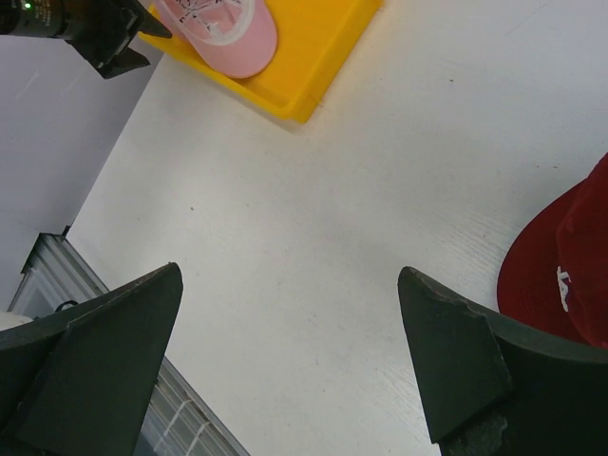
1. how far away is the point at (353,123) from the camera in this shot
48.9 cm or so.
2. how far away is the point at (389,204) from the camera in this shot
45.2 cm or so.
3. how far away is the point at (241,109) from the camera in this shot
57.9 cm or so.
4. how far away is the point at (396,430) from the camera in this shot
40.7 cm or so.
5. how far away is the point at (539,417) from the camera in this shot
6.2 cm or so.
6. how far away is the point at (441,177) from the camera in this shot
42.9 cm or so.
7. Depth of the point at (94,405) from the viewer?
8.9 cm from the camera.
